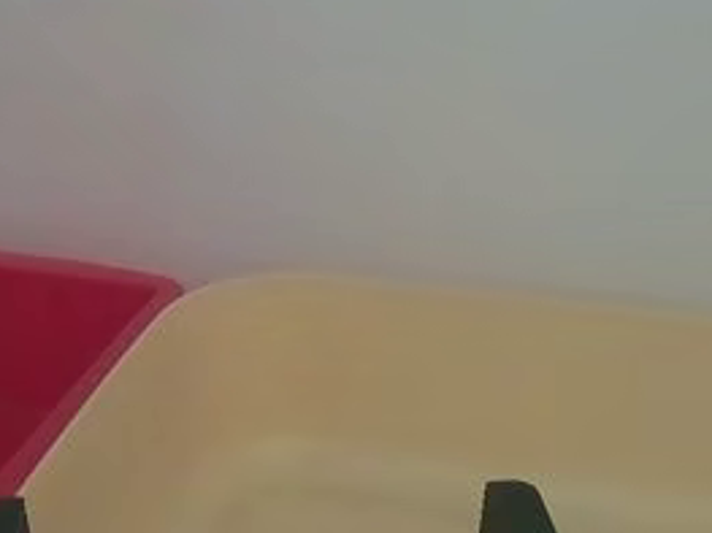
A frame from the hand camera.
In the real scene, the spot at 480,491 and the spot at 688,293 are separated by 4.2 inches, point to point.
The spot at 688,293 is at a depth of 16.5 inches.
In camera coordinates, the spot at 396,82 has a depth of 16.0 inches.
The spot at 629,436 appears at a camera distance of 15.8 inches.
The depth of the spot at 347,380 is 16.2 inches.
